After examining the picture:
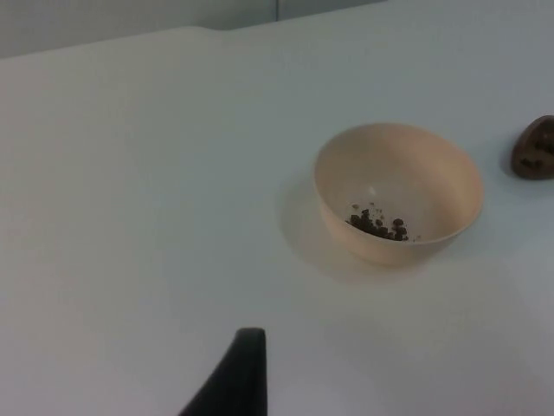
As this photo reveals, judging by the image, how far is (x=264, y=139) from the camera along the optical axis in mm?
585

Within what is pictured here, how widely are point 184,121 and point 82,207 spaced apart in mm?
156

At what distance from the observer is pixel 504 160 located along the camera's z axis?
1.883 feet

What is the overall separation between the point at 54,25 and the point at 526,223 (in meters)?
0.59

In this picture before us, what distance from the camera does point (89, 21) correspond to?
2.201 feet

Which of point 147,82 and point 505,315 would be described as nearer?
point 505,315

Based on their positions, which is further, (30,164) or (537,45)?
(537,45)

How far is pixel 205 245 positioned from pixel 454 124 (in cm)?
32.5

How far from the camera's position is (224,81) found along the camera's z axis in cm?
65.3

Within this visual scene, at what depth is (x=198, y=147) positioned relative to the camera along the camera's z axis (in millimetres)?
574

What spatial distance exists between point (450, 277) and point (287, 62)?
35.8 centimetres

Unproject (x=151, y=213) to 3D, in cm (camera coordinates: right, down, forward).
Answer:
(-12.4, -0.4, 51.0)

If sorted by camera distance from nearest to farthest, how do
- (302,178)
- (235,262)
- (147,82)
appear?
(235,262), (302,178), (147,82)

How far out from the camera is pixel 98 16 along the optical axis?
671 millimetres

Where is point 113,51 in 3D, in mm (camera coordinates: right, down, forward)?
(-214, -213, 688)

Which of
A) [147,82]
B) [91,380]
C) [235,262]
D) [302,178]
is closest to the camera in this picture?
[91,380]

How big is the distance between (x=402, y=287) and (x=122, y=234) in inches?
10.16

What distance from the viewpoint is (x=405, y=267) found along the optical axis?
1.569ft

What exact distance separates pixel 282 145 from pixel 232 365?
49.4 cm

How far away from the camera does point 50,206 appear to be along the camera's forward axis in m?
0.51

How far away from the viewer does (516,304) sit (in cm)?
45.7

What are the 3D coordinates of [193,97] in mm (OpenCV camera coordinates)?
(-103, -142, 630)

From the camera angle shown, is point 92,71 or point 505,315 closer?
point 505,315
